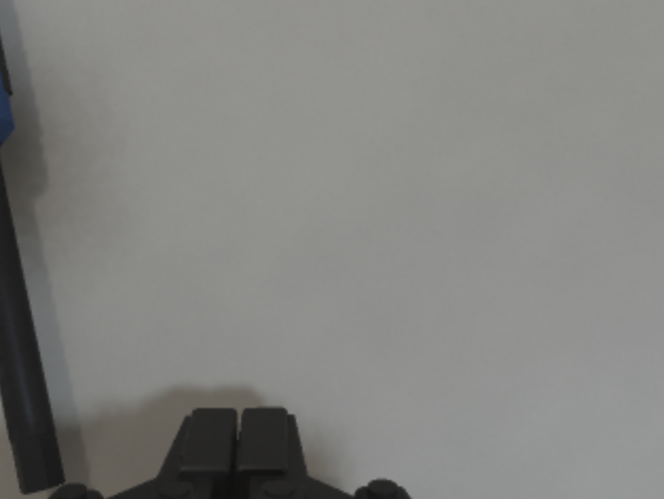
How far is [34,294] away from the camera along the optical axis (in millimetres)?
192

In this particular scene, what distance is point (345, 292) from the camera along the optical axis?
0.194m

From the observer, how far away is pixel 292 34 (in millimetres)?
201

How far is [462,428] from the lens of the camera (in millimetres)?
191

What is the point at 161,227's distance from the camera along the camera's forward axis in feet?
0.639

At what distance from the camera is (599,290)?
195 mm

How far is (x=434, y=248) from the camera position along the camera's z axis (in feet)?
0.642

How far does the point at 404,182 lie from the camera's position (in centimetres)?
19.7
